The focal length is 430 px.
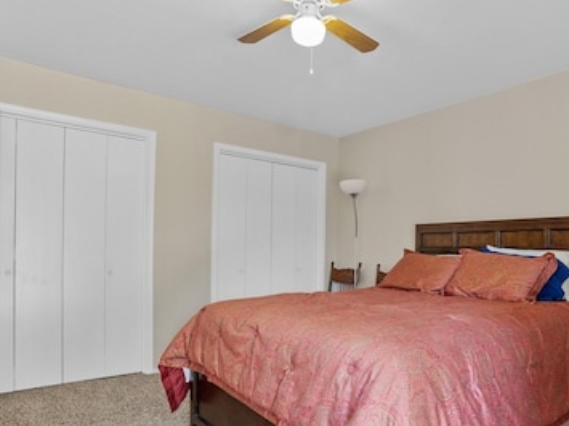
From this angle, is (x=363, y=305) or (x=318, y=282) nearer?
(x=363, y=305)

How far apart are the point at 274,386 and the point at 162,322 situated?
2.53 m

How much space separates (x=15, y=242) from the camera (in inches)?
140

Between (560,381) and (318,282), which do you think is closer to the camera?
(560,381)

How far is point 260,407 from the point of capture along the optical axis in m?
1.79

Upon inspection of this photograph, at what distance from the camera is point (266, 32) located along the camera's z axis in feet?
7.91

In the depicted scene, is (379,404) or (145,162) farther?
(145,162)

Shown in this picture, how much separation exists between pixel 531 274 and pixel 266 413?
1.78 meters

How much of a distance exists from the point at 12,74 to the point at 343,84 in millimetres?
2455

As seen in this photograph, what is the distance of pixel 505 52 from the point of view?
9.12 feet

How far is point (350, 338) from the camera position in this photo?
1542mm

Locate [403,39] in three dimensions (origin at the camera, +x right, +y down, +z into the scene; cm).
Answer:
(78, -110, 275)

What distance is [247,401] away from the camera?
1.89m

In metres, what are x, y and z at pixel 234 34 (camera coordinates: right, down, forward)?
(-0.28, -1.12, 2.89)

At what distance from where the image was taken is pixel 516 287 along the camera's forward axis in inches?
94.4

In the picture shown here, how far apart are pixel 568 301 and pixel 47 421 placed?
3.35m

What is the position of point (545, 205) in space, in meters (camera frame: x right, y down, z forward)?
(1.99, -0.05, 3.00)

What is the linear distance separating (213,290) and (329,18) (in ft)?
9.35

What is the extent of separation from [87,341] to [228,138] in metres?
2.22

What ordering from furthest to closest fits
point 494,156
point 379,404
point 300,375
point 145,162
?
point 145,162 → point 494,156 → point 300,375 → point 379,404

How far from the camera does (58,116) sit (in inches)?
146

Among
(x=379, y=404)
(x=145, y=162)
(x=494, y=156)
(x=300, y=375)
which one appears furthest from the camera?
(x=145, y=162)

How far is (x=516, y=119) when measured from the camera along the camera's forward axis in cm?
327
